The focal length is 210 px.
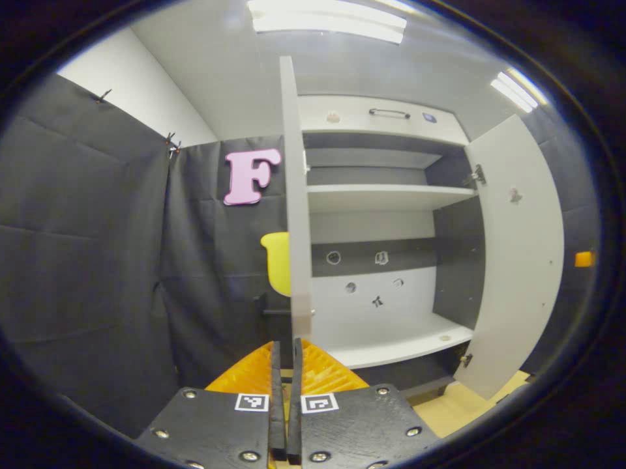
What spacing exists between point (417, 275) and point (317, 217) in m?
0.429

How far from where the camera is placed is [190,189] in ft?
2.899

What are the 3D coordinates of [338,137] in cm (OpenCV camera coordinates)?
(6.7, -25.9, 43.9)

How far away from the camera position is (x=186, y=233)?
33.07 inches

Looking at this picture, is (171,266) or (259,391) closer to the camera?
(259,391)

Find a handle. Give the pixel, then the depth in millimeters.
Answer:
(388, 113), 416 millimeters

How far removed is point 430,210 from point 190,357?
1323mm

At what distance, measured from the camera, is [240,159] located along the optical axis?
938 mm

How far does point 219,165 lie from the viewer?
0.921 meters

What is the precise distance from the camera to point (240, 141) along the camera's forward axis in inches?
38.52

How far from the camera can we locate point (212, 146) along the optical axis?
0.955 metres

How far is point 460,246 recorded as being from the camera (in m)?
0.565

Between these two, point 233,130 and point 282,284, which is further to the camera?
point 233,130

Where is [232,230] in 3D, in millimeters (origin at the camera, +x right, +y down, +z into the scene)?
(-356, -22, 873)

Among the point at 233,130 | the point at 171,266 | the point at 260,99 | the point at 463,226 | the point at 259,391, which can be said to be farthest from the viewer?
the point at 233,130

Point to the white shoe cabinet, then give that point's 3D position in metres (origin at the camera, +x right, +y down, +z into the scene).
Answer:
(390, 195), at (0.174, -0.096, 0.432)

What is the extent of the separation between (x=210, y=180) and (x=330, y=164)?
621mm

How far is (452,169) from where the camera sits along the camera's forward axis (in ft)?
1.726

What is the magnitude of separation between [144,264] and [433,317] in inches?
48.15
